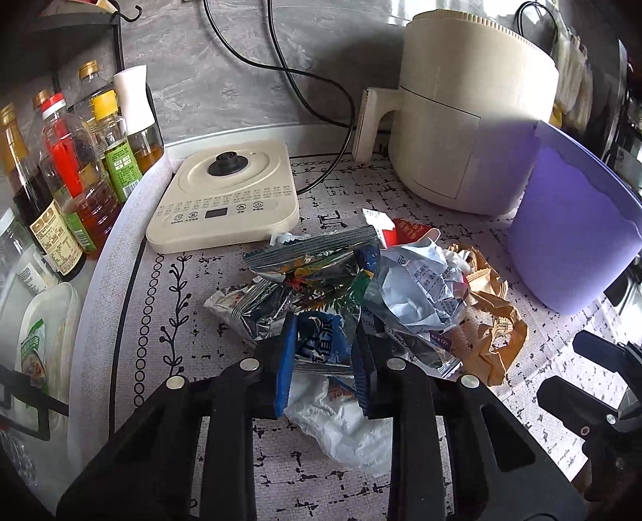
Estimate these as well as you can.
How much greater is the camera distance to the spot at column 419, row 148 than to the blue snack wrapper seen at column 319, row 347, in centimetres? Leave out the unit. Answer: 15.3
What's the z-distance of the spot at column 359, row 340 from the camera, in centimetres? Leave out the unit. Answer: 9.5
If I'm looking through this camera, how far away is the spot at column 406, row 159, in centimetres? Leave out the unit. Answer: 29.2
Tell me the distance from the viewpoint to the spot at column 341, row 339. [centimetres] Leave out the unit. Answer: 10.7
